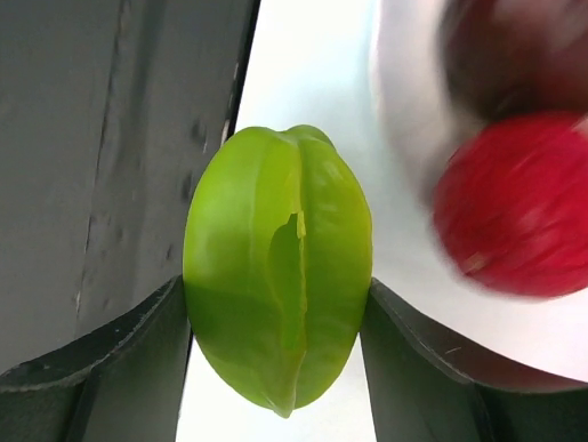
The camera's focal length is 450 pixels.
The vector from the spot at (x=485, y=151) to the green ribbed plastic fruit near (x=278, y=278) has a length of 85 mm.
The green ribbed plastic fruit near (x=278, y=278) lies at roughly 115 mm from the camera.
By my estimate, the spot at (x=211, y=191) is 122 mm from the camera.
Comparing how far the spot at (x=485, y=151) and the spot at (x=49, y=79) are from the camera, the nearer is the spot at (x=485, y=151).
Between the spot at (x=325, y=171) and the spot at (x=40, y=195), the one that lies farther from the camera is the spot at (x=40, y=195).
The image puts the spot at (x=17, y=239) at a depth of 223 mm.
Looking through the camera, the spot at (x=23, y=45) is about 208 mm away.
